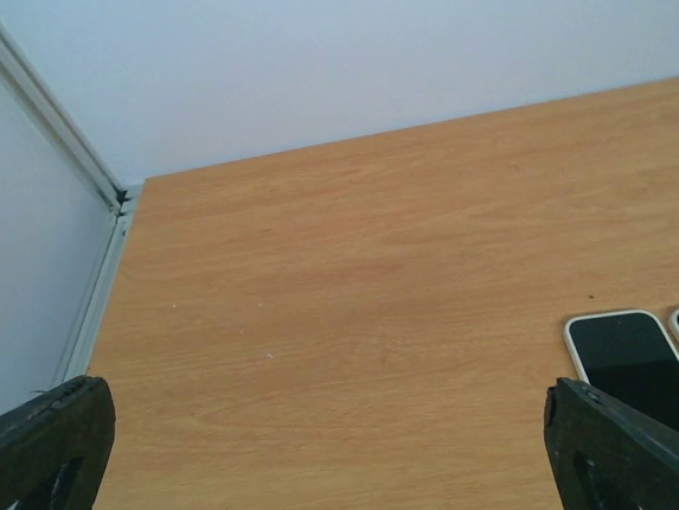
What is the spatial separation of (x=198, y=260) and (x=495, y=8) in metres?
0.442

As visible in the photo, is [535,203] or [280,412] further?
[535,203]

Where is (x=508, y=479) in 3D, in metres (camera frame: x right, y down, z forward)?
(0.126, 0.167, 0.352)

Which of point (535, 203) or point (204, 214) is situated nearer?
point (535, 203)

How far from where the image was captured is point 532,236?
1.573ft

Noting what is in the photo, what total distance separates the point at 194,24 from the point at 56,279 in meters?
0.343

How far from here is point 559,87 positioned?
59.4 cm

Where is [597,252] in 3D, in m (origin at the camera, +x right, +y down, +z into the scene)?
(0.250, -0.003, 0.454)

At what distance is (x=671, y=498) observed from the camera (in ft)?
0.207

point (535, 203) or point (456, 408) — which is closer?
point (456, 408)

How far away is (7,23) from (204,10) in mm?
219

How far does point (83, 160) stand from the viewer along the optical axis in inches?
24.31

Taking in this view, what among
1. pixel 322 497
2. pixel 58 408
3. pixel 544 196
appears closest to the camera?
pixel 58 408

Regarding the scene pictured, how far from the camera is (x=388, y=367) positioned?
16.60 inches

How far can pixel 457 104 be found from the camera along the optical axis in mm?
607

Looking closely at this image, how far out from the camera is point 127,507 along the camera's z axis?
38.7cm

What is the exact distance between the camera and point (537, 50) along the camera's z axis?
55.1 centimetres

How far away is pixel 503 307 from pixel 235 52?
406 mm

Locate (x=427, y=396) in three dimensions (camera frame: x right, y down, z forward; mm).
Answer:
(74, 120, 399)

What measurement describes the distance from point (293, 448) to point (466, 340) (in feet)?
0.584

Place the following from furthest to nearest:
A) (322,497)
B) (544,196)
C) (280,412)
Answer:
(544,196) → (280,412) → (322,497)

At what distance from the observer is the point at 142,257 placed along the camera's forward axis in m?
0.565

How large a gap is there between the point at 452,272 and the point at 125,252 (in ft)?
1.309
